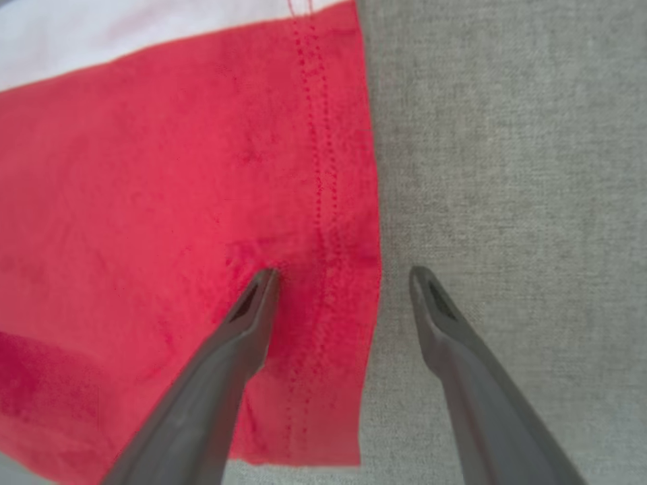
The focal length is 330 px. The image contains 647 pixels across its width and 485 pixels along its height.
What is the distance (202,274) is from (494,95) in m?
0.103

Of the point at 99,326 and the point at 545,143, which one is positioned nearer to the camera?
the point at 545,143

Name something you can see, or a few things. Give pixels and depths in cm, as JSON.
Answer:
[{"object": "red cloth", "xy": [125, 201], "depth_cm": 11.2}]

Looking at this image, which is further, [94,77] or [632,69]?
[94,77]

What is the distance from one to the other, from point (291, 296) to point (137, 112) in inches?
2.95

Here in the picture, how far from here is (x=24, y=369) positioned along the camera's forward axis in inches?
4.84

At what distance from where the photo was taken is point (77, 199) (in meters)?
0.115

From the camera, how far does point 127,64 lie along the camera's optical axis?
10.3 centimetres

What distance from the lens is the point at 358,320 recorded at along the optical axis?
104 mm

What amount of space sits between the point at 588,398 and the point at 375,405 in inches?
2.62

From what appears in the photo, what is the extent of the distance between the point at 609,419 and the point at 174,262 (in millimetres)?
146

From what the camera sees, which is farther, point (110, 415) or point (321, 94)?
point (110, 415)

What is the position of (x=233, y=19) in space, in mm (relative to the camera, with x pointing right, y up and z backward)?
(-25, 63, -93)

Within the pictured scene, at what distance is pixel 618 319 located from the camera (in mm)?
87

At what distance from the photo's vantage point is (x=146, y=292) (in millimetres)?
114

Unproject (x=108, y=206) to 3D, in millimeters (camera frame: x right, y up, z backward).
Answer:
(-71, 12, -113)

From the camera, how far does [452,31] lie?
89 millimetres

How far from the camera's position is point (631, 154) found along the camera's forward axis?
0.080m
